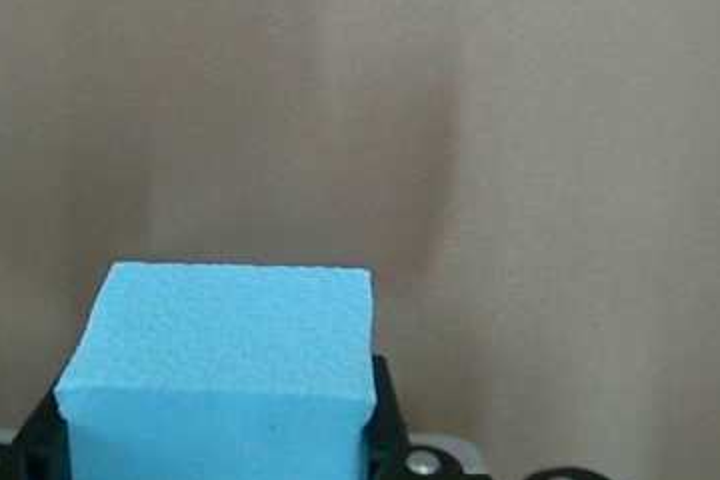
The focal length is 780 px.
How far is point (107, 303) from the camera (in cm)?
15.0
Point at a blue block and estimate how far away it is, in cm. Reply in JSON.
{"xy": [217, 387], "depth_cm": 12.5}
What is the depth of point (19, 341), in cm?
18.9
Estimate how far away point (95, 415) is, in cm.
12.6
